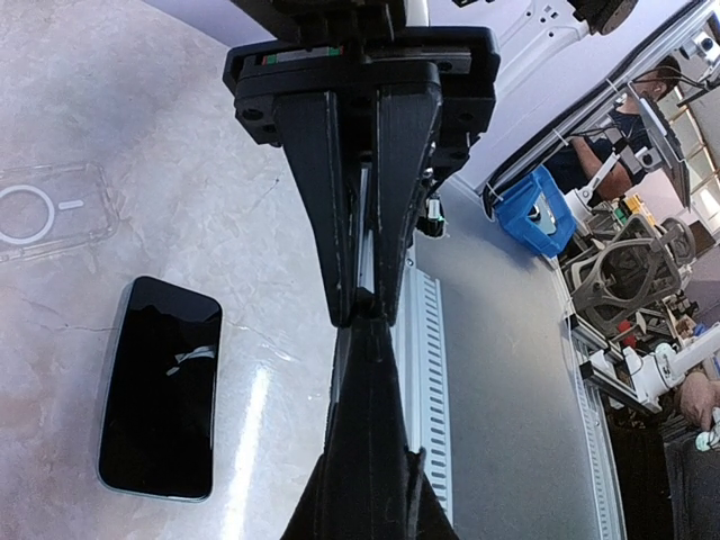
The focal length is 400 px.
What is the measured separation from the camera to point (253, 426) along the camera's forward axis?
253mm

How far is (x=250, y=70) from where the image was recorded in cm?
12.3

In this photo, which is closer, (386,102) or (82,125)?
(386,102)

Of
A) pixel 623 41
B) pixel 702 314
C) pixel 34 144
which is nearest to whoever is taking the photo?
pixel 34 144

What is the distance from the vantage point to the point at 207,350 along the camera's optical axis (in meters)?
0.26

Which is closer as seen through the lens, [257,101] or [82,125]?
[257,101]

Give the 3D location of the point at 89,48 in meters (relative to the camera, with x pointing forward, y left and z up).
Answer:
(0.334, 0.314, 0.257)

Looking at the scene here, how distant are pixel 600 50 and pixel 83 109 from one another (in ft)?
2.51

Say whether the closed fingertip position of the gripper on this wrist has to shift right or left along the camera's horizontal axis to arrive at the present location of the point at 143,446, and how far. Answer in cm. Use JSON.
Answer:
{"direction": "left", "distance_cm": 12.8}

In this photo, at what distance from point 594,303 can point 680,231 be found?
25.55 inches

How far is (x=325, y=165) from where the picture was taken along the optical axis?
0.395 ft

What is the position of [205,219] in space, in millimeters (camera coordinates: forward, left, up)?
(325, 135, 44)

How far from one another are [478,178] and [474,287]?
30.7 cm

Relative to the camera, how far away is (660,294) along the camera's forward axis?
1.81 metres

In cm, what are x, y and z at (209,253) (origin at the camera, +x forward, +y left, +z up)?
(31.0, 12.4, 1.4)

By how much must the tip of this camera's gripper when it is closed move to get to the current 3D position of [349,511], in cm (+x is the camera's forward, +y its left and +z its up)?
(-4.3, 0.3, 1.6)

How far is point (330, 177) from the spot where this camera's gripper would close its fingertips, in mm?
85

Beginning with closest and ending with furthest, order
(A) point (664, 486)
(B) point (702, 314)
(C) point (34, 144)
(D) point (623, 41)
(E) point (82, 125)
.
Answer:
(C) point (34, 144) < (E) point (82, 125) < (D) point (623, 41) < (A) point (664, 486) < (B) point (702, 314)

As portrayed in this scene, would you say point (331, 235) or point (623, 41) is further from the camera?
point (623, 41)

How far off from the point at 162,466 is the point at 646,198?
4477 mm

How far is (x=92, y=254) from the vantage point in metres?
0.24

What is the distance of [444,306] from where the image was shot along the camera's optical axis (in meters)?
0.48

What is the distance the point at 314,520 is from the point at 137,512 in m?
0.19

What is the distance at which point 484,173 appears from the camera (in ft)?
2.47

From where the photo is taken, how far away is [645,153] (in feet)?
2.23

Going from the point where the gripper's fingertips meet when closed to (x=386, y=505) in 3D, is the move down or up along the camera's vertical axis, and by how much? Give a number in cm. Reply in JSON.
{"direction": "up", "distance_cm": 1.7}

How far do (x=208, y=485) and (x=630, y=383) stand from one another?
3.083ft
